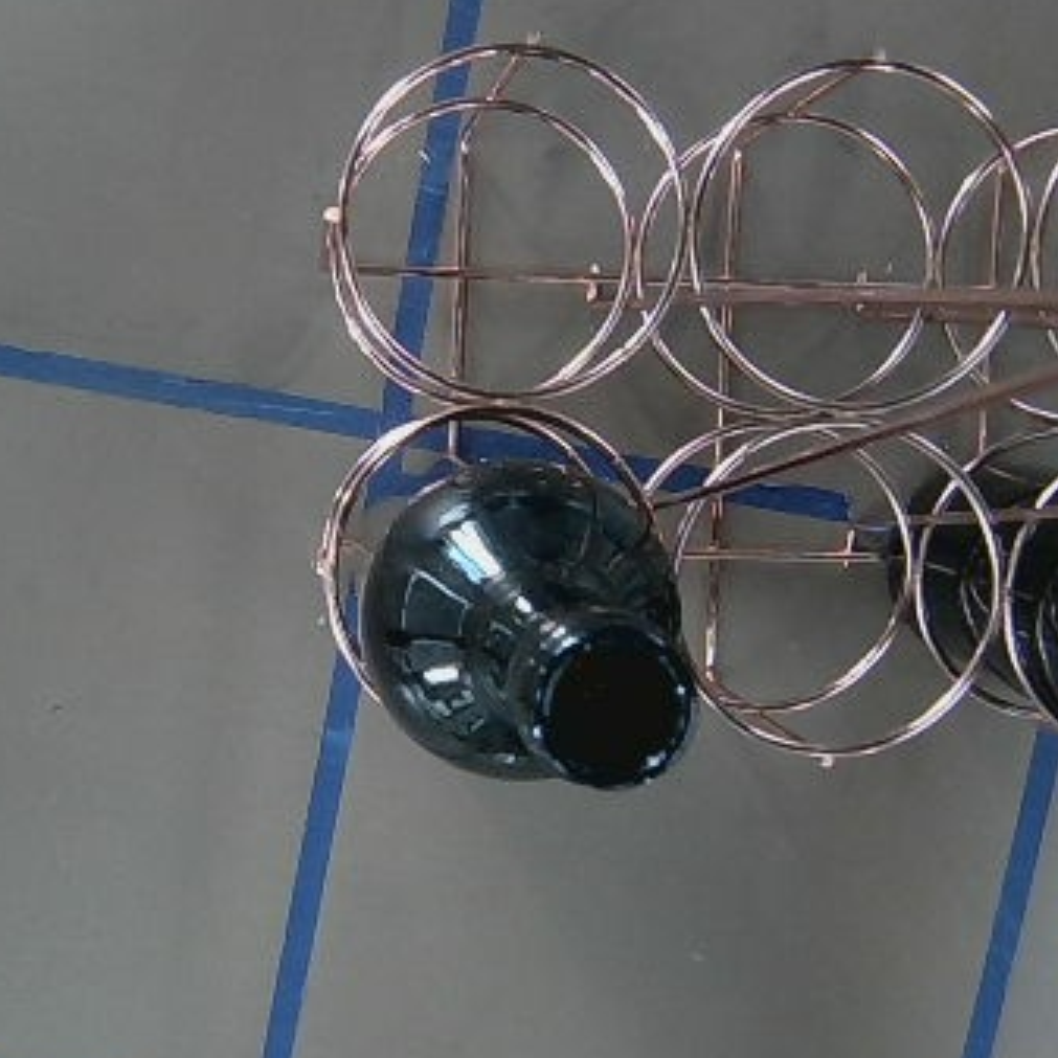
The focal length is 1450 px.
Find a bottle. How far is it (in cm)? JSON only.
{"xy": [569, 695], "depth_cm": 22.3}
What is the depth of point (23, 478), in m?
0.466
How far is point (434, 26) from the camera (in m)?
0.457
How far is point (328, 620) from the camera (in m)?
0.474
